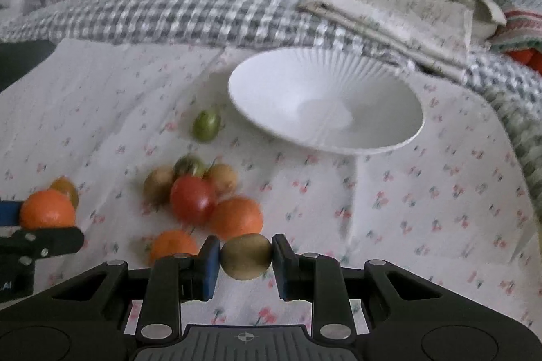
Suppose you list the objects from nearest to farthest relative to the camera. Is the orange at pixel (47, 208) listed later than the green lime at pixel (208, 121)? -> No
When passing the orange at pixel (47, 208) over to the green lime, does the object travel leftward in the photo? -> No
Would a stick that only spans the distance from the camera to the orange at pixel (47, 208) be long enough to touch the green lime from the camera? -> No
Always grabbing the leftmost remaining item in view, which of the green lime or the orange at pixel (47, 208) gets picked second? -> The green lime
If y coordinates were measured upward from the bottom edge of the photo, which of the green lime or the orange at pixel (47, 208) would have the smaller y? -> The orange
